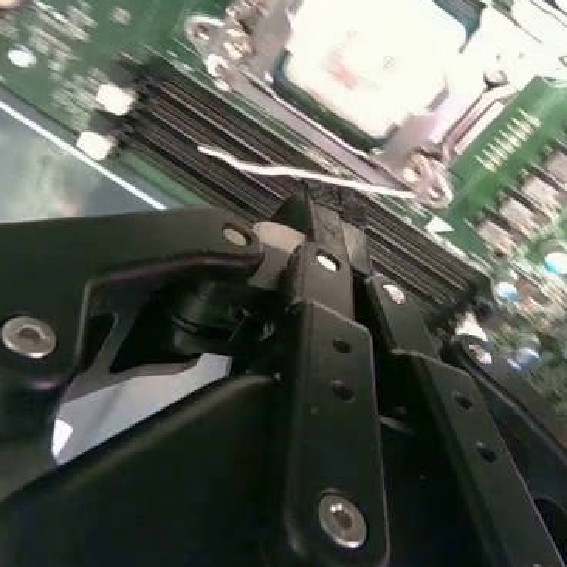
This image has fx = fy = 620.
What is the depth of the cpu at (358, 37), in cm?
17.9
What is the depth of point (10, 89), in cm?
22.7
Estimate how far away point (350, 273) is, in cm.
12.3
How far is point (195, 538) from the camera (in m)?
0.06
